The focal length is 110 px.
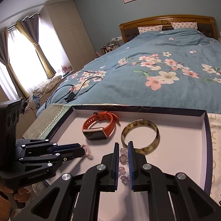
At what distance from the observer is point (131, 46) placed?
4.197ft

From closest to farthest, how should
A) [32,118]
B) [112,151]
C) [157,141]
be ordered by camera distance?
[157,141], [112,151], [32,118]

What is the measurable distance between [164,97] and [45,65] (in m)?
2.563

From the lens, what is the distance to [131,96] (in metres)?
0.403

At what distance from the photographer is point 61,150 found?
158mm

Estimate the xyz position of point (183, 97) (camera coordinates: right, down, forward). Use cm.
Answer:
(22.8, -4.4, 29.7)

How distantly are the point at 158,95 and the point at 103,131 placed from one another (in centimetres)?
25.0

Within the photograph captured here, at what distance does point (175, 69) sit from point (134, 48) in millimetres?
618

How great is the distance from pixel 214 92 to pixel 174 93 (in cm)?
15.8

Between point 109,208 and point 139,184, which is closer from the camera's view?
point 139,184

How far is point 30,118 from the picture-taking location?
1.675 meters

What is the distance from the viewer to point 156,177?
60 millimetres

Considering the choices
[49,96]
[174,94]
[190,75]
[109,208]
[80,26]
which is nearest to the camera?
[109,208]

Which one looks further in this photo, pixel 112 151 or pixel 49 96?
pixel 49 96

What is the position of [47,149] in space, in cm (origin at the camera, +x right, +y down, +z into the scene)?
(-11.3, 6.6, 16.7)

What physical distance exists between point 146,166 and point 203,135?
122 millimetres

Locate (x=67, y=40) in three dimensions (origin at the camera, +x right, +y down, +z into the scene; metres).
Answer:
(-0.985, -1.565, 1.996)

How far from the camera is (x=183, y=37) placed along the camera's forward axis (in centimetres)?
100.3

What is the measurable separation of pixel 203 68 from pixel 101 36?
8.207 ft

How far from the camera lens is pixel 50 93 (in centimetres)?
195.5

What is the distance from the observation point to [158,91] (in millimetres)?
352

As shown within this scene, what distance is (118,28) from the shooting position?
6.248 ft

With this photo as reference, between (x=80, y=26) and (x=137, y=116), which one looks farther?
(x=80, y=26)
